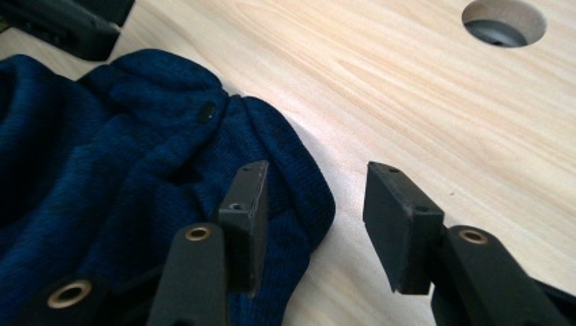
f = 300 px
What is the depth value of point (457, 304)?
6.0 centimetres
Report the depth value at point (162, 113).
17.4 centimetres
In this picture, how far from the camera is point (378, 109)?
17.3 centimetres
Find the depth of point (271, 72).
19.3 centimetres
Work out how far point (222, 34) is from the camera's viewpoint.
21.4 centimetres
